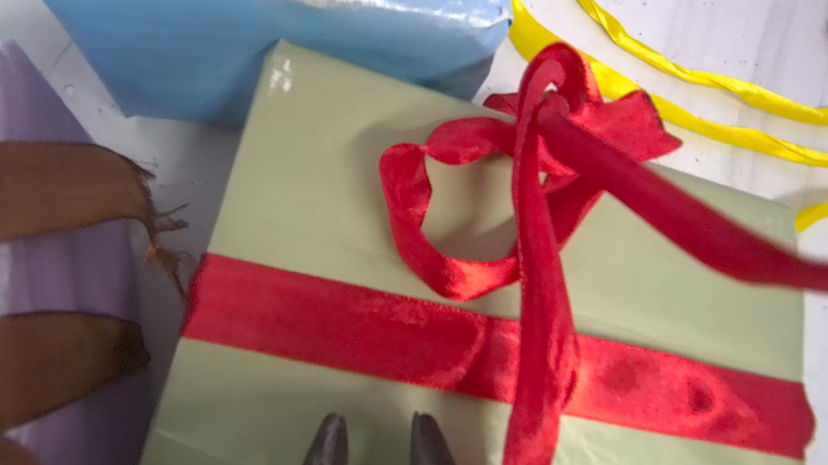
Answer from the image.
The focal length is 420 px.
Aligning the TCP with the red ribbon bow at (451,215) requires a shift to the right.
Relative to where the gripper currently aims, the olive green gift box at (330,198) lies 1.5 cm to the left and 3.9 cm up.
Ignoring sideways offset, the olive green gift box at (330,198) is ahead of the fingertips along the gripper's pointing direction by 3.8 cm.
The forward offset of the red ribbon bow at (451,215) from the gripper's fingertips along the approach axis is 3.8 cm.
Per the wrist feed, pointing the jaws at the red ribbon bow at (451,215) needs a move up.
